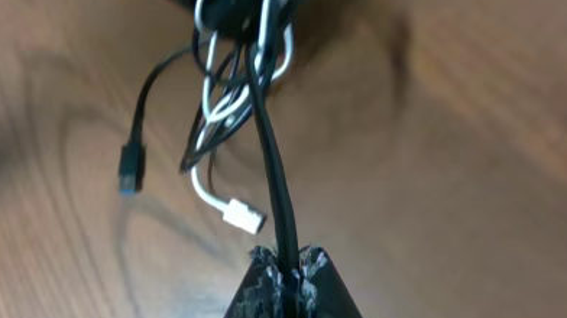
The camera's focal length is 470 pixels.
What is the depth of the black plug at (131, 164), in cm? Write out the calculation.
Physical size ≈ 4.2 cm
Edge pixels: (131, 142), (131, 194)
Apparent size = 194 - 142 = 52 px
Depth = focal length × physical size / apparent size = 470 × 4.2 / 52 = 38.0 cm
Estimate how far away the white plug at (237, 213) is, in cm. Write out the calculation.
Physical size ≈ 3.0 cm
Edge pixels: (224, 207), (261, 225)
Apparent size = √((261 - 224)² + (225 - 207)²) = 41 px
Depth = focal length × physical size / apparent size = 470 × 3.0 / 41 = 34.4 cm
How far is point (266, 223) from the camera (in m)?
0.323
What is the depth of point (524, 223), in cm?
27.7
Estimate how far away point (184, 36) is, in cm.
41.7
